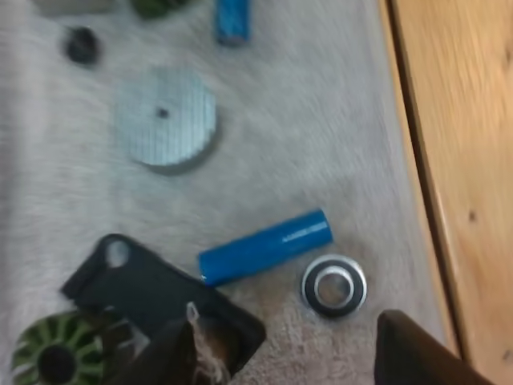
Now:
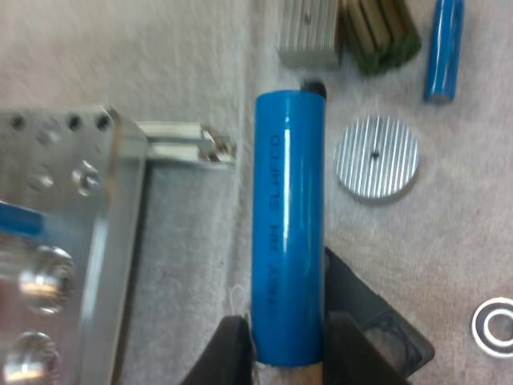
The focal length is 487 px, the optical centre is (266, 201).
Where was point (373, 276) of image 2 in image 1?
[188, 258]
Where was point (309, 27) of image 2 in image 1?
out of view
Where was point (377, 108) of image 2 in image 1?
[166, 58]
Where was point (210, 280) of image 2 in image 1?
out of view
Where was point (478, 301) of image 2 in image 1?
[304, 262]
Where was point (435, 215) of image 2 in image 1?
[248, 175]
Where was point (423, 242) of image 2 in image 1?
[239, 208]
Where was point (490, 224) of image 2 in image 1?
[306, 177]
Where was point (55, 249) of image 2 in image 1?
out of view
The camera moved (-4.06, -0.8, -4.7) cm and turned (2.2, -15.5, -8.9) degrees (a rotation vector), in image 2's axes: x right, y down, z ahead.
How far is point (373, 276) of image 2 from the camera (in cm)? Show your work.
Same point in image 1: (188, 258)
Lens distortion: small
Corrected for the turn = (188, 258) rotated by (-2.2, 15.5, 8.9) degrees = (311, 274)
Parallax in x = 311 - 373 = -62 px
Pixels from centre = 311 - 266 = 45 px
Depth = (focal length * move right - pixels from centre * move ahead) / parallax = (487 * (-4.06) - 45 * (-4.7)) / (-62) = (-1977.22 - (-211.5)) / (-62) = -1765.72 / (-62) = 28.5 cm
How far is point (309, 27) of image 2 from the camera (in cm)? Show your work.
Same point in image 1: out of view, so can't triangulate
Estimated depth ≈ 30.7 cm
